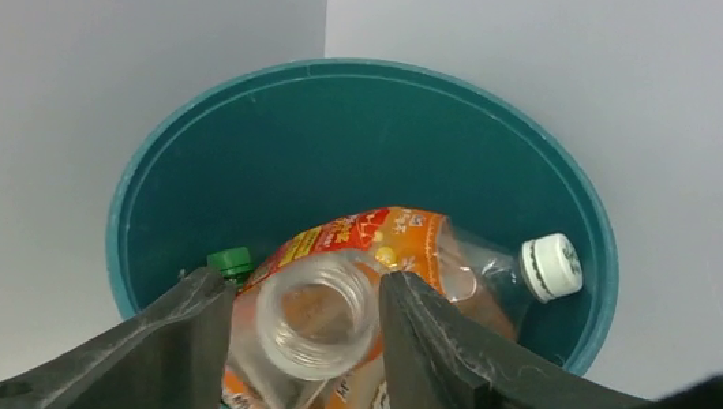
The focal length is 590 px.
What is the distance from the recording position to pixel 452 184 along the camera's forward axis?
0.393 meters

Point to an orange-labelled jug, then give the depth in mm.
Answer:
[384, 236], 317 mm

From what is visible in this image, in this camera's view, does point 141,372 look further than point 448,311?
No

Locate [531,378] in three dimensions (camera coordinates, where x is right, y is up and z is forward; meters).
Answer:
(0.023, -0.023, 0.081)

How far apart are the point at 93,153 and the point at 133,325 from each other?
0.315 m

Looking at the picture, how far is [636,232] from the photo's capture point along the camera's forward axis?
384 mm

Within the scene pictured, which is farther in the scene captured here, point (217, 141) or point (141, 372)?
point (217, 141)

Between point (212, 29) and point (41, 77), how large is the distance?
118 mm

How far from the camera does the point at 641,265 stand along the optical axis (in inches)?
15.48

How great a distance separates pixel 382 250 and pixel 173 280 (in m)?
0.111

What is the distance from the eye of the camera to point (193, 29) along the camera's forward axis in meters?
0.381

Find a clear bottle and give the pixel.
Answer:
[315,318]

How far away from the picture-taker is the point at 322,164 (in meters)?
0.406

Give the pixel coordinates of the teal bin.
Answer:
[355,113]

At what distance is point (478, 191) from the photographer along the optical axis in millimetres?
381

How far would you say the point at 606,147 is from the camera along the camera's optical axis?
0.367 m

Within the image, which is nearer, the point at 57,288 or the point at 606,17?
the point at 606,17

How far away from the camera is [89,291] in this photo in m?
0.449

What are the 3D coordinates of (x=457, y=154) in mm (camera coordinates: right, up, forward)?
(60, 31, 381)

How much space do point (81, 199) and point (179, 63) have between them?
11.5 cm
